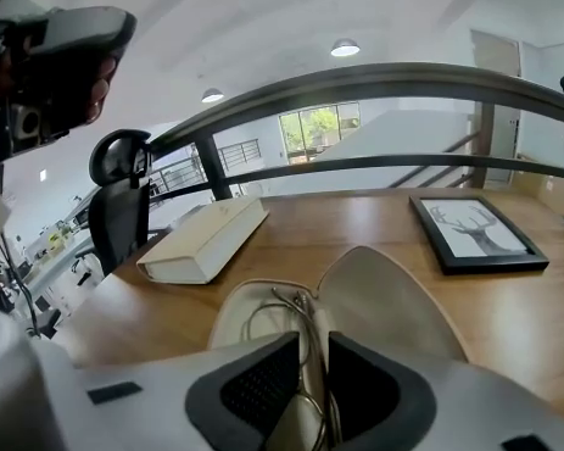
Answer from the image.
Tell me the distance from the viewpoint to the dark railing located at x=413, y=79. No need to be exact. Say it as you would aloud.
Twenty-eight centimetres
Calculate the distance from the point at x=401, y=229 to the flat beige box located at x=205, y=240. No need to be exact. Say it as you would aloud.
Twenty-eight centimetres
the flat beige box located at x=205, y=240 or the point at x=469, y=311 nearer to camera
The point at x=469, y=311
